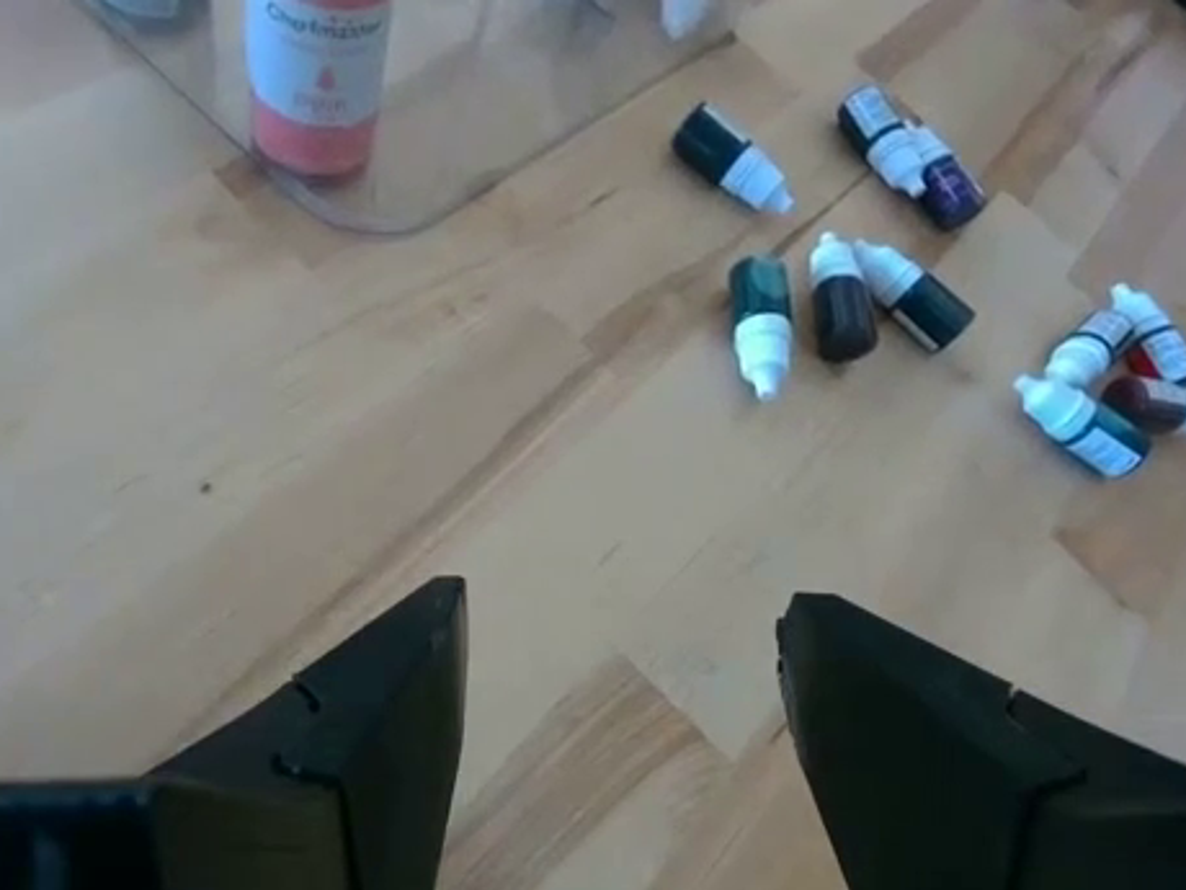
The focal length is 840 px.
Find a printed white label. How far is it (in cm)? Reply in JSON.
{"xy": [318, 50], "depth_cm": 20.9}
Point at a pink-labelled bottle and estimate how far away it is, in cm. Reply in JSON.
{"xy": [328, 119], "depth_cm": 22.7}
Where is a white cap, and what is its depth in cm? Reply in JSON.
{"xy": [890, 156], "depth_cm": 32.2}
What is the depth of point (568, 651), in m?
0.212
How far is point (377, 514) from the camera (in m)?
0.212
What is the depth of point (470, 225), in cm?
26.1
